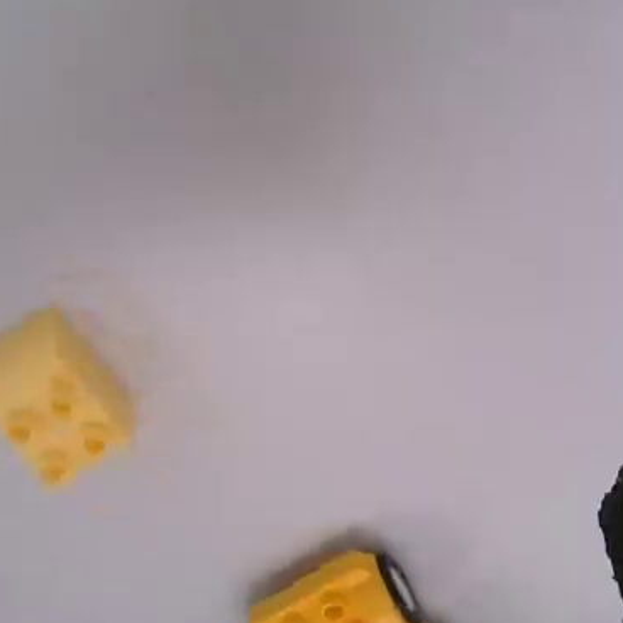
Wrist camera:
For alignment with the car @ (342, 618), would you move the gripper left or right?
Right.

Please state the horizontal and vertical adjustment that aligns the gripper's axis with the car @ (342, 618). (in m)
Right 0.021 m; down 0.138 m.

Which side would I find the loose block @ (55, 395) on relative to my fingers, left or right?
Left.

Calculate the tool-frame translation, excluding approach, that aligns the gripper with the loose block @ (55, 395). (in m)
Left 0.068 m; down 0.051 m.

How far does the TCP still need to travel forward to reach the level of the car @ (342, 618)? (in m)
0.079 m.

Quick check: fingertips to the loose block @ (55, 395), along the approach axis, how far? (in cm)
9.0 cm.

